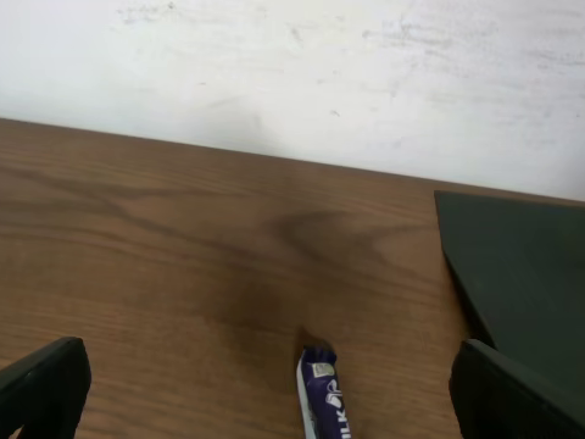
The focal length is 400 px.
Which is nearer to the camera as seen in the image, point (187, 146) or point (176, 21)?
point (176, 21)

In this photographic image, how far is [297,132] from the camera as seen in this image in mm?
480

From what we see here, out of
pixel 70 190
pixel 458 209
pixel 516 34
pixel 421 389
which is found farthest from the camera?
pixel 458 209

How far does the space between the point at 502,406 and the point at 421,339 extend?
302mm

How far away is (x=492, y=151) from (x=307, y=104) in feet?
0.738

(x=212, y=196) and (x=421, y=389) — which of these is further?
(x=212, y=196)

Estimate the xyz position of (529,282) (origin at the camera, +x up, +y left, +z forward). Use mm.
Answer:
(-62, -232, 401)

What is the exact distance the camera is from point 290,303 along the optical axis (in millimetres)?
370

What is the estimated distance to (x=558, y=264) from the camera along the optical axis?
1.373 ft

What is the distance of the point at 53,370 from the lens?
0.254 feet

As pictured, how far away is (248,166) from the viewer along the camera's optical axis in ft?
1.509

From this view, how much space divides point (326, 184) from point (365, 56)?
0.139 m

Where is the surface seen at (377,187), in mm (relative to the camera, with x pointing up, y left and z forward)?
(37, -96, 460)

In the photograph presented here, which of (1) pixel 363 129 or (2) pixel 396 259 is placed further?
(1) pixel 363 129

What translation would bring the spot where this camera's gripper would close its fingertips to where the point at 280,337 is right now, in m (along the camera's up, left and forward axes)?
(-0.070, 0.004, 0.256)

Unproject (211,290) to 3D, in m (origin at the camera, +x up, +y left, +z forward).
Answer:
(-0.067, 0.077, 0.369)

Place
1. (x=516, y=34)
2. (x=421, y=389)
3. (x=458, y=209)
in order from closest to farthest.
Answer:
(x=421, y=389)
(x=516, y=34)
(x=458, y=209)

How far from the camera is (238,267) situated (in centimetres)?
38.5

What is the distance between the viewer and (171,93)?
455 millimetres

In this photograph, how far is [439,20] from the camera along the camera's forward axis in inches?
14.48

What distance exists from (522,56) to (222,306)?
368mm

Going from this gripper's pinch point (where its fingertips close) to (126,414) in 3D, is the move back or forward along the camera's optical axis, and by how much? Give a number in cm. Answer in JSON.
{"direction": "forward", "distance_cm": 20.8}

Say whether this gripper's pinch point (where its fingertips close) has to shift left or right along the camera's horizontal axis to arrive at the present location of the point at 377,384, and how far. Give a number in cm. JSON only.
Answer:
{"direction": "right", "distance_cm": 7.8}

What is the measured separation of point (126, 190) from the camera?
0.424 m

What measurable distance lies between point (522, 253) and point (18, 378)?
456mm

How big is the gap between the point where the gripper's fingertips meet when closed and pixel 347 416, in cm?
26.1

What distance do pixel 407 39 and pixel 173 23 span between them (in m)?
0.231
